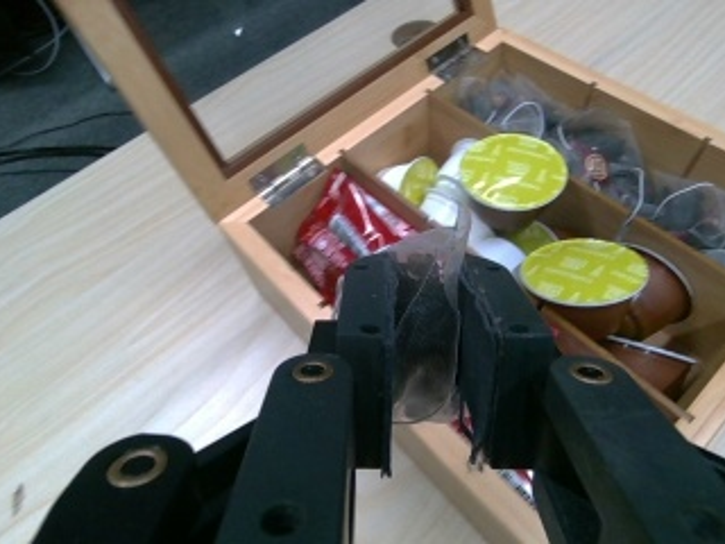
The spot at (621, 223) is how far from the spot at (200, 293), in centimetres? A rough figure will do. Approx. 26 cm.
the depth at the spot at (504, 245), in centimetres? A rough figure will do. Approx. 26 cm.
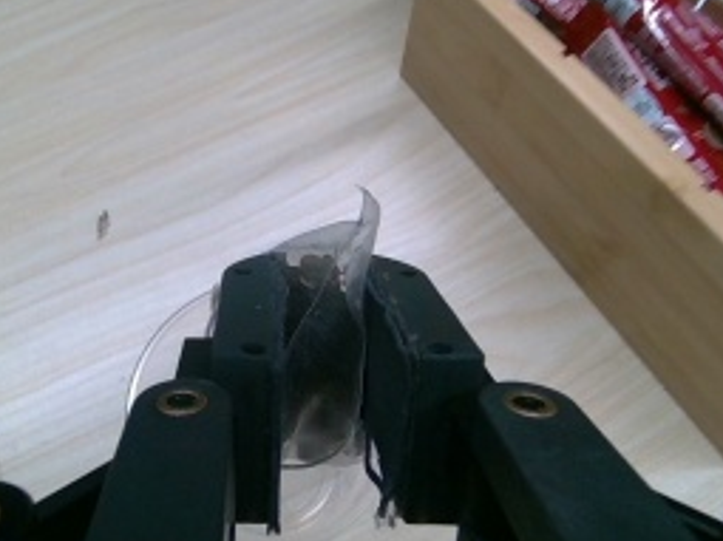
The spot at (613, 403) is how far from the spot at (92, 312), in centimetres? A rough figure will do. Approx. 22 cm.
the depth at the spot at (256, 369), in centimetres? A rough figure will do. Approx. 8 cm.
